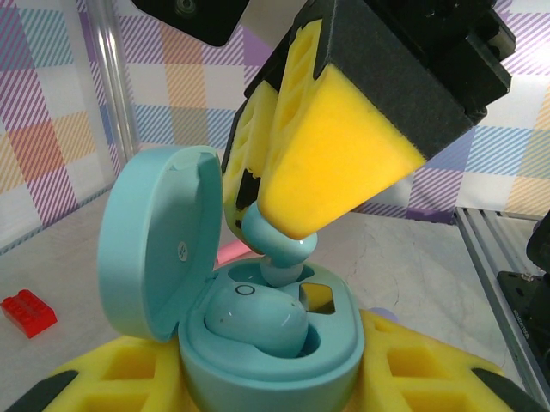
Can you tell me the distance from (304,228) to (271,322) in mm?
27

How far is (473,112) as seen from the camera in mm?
113

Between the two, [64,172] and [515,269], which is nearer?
[515,269]

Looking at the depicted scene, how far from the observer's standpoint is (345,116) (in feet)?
0.249

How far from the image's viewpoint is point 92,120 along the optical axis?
710 millimetres

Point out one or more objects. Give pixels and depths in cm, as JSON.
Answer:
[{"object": "light blue charging case", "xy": [275, 369], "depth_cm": 5.5}]

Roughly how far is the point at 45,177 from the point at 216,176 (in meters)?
0.652

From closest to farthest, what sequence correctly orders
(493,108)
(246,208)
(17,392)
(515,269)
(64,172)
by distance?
(246,208) < (17,392) < (515,269) < (493,108) < (64,172)

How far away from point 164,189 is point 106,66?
76.8cm

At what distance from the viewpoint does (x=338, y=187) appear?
80 millimetres

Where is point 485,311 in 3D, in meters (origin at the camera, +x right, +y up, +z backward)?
(0.271, -0.131, -0.420)

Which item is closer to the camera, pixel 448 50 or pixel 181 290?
pixel 181 290

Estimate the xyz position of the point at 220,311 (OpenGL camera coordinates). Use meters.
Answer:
(-0.010, -0.020, -0.066)

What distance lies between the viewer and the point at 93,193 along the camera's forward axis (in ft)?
2.401

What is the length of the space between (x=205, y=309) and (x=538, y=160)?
2.391 ft

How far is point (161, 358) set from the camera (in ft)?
0.205

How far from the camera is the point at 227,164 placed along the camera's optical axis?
12.7 centimetres

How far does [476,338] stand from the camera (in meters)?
0.383
